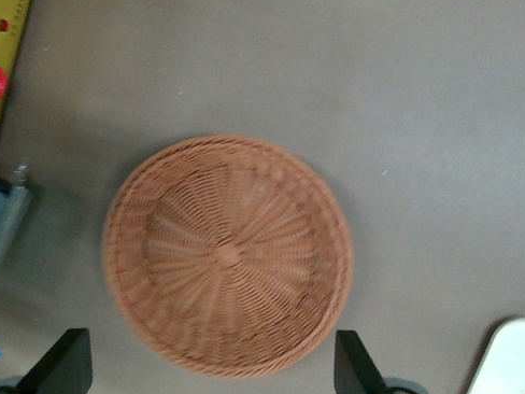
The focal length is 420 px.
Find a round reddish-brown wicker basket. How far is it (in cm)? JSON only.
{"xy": [228, 253], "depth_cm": 52.1}
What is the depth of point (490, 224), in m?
0.49
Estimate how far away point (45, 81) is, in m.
0.53
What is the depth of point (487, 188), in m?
0.49
